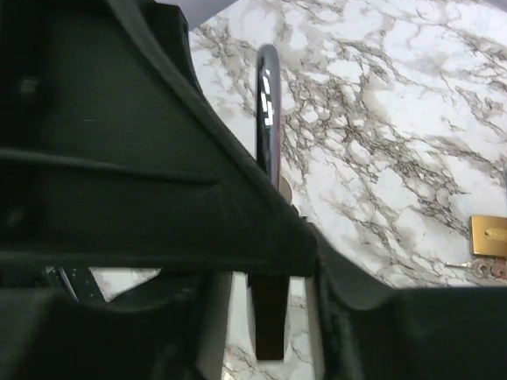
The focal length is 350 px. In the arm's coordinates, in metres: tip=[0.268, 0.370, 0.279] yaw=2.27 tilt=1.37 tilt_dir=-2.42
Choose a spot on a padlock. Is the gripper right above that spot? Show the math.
Padlock: pixel (496, 236)
Going straight down, the gripper lands at: (268, 232)
Gap right in the image ≈ 0.210 m
Gap up in the image ≈ 0.071 m
Image right, in the arm's axes = (cos(yaw), sin(yaw)) = (cos(2.27), sin(2.27)) = (-0.644, 0.765)
Image up, in the arm's axes = (-sin(yaw), cos(yaw)) = (-0.765, -0.644)
Move = gap right × image right + gap up × image up = 0.210 × (-0.644, 0.765) + 0.071 × (-0.765, -0.644) = (-0.190, 0.115) m
Target = tip + move = (0.268, 0.370) + (-0.190, 0.115) = (0.078, 0.485) m
Length of the move = √((-0.190)² + 0.115²) = 0.222 m
Lined up (within 0.02 m)? 0.222 ≥ 0.02, so no
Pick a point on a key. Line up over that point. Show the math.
Key: pixel (479, 267)
Going straight down, the gripper lands at: (268, 232)
Gap right in the image ≈ 0.189 m
Gap up in the image ≈ 0.043 m, after correcting for the viewing angle (in raw pixels, the point is below the landing spot)
Image right, in the arm's axes = (cos(yaw), sin(yaw)) = (cos(2.27), sin(2.27)) = (-0.644, 0.765)
Image up, in the arm's axes = (-sin(yaw), cos(yaw)) = (-0.765, -0.644)
Move = gap right × image right + gap up × image up = 0.189 × (-0.644, 0.765) + 0.043 × (-0.765, -0.644) = (-0.155, 0.117) m
Target = tip + move = (0.268, 0.370) + (-0.155, 0.117) = (0.113, 0.487) m
Length of the move = √((-0.155)² + 0.117²) = 0.194 m
Lined up already (within 0.02 m)? 0.194 ≥ 0.02, so no
